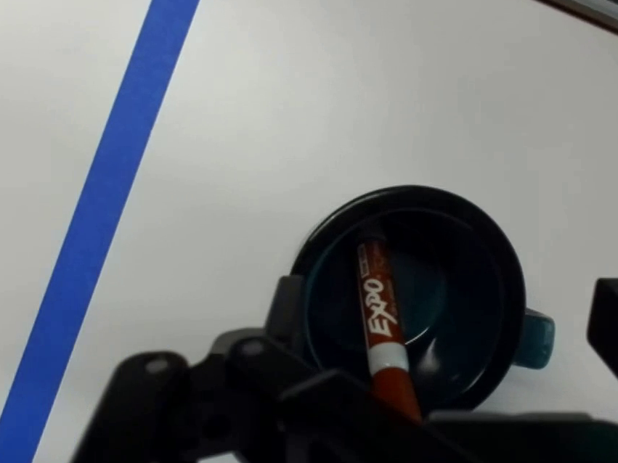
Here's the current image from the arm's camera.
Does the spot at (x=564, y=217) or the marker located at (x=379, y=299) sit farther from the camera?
the spot at (x=564, y=217)
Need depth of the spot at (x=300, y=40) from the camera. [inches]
11.8 inches
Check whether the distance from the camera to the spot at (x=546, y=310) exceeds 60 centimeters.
no
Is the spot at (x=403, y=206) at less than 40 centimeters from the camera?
yes
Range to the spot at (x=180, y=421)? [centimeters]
10.3 centimeters
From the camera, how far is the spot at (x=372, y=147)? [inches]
12.0 inches
